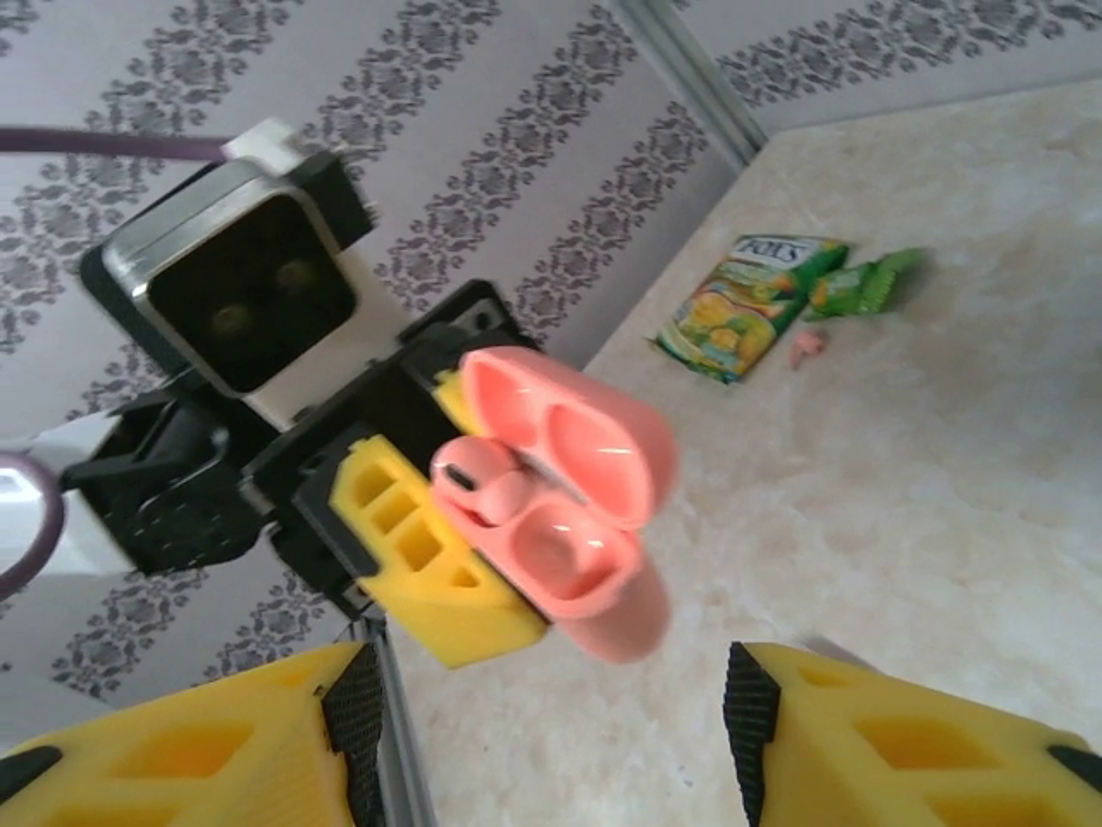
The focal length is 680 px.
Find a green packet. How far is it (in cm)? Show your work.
Position in the image: (755, 292)
Edge pixels: (689, 367), (804, 236)
Apparent span = sqrt((804 - 689)^2 + (367 - 236)^2) = 174 px
Real span: about 14.8 cm
Distance = focal length * real span / apparent span = 680 * 14.8 / 174 = 57.8 cm
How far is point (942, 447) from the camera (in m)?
0.380
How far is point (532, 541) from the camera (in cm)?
13.1
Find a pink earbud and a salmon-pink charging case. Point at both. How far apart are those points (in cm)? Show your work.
Pink earbud: pixel (479, 474), depth: about 13.6 cm
Salmon-pink charging case: pixel (572, 552), depth: about 12.8 cm
Gap across the image: about 2.3 cm
Depth gap = 13.6 - 12.8 = 0.8 cm
Straight-line distance = sqrt(gap across the image^2 + depth gap^2) = sqrt(2.3^2 + 0.8^2) = 2.4 cm
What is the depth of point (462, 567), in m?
0.143
